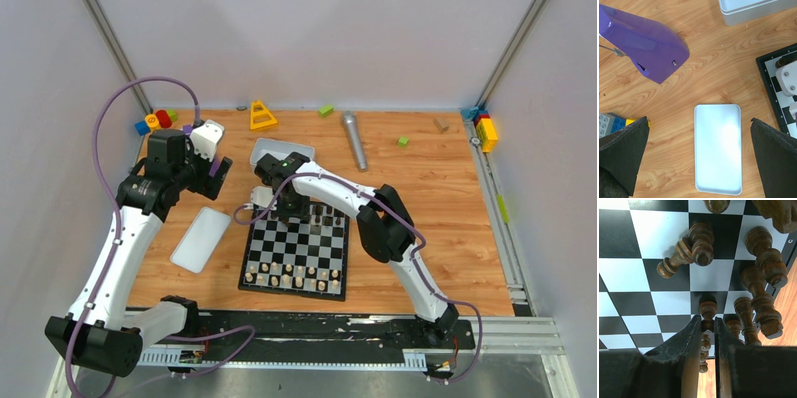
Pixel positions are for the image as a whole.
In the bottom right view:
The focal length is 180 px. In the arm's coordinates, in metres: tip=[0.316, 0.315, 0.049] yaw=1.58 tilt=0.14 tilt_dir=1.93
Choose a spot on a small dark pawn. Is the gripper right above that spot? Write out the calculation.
Small dark pawn: pixel (708, 310)
Where the gripper would land: (706, 310)
Error right in the image ≈ 0.001 m
Error up in the image ≈ 0.002 m
Image right, in the arm's axes = (cos(yaw), sin(yaw)) = (cos(1.58), sin(1.58)) = (-0.009, 1.000)
Image up, in the arm's axes = (-sin(yaw), cos(yaw)) = (-1.000, -0.009)
Move = error right × image right + error up × image up = 0.001 × (-0.009, 1.000) + 0.002 × (-1.000, -0.009) = (-0.002, 0.001) m
New position = tip + move = (0.316, 0.315) + (-0.002, 0.001) = (0.314, 0.316) m
Distance to move = √((-0.002)² + 0.001²) = 0.002 m
Lined up (within 0.02 m)? 0.002 < 0.02, so yes
